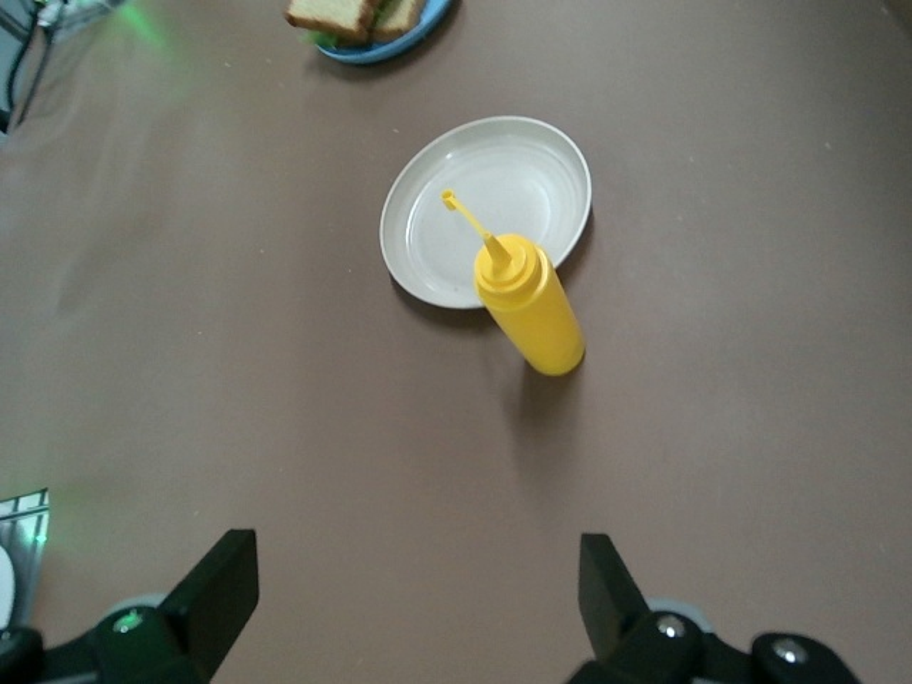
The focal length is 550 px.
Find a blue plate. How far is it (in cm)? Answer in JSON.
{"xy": [356, 56], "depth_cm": 63.2}
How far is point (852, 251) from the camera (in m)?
0.392
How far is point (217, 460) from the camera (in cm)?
52.3
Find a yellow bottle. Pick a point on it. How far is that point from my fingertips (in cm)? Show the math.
Where the fingertips would meet: pixel (423, 545), depth ≈ 16.4 cm
Yellow bottle: pixel (517, 285), depth ≈ 30.8 cm
Forward = object depth - fingertip depth = 30.8 - 16.4 = 14.4 cm
Right of the fingertips ≈ 4.3 cm
Down from the fingertips ≈ -9.2 cm
Straight-line distance = √(forward² + right² + down²) = √(14.4² + 4.3² + (-9.2)²) = 17.6 cm
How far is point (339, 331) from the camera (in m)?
0.527
